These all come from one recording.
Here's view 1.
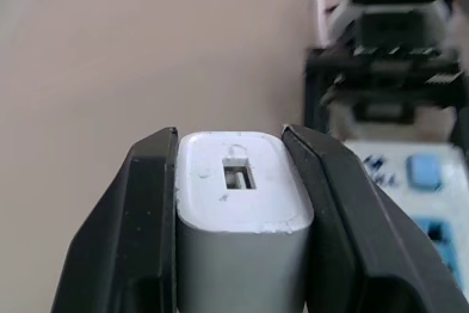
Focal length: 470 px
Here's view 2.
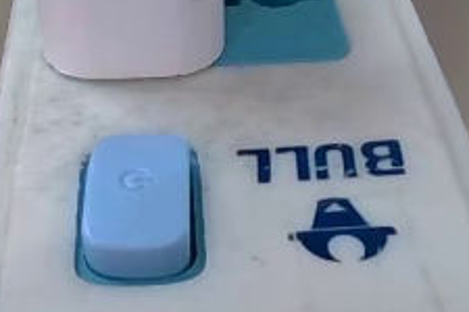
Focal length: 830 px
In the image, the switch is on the left.
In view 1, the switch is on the right.
